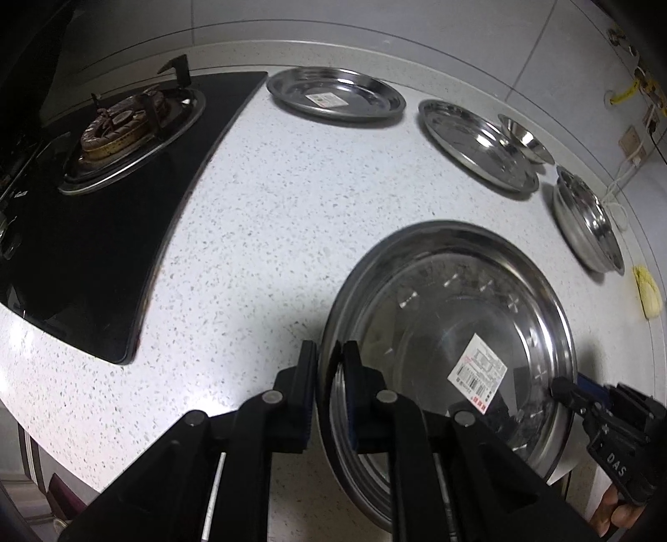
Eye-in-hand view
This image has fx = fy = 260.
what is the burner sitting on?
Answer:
the black glass hob
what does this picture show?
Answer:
a gripper is holding a shiny metal plate over a speckled white kitchen counter, with more metal dishes and a gas stove around it.
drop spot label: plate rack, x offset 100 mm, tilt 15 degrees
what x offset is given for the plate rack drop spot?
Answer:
the x offset given is 100 mm.
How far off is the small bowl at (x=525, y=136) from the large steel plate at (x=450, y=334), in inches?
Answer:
17.1
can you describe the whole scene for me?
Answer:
it's a kitchen counter with a pale speckled top and grey tiles along the wall behind it. a black gas hob is on the left, and several steel plates and bowls are spread along the back and right. in front, black gripper jaws are at the rim of a big round metal plate with a white label on it, and part of a hand shows at the lower right.
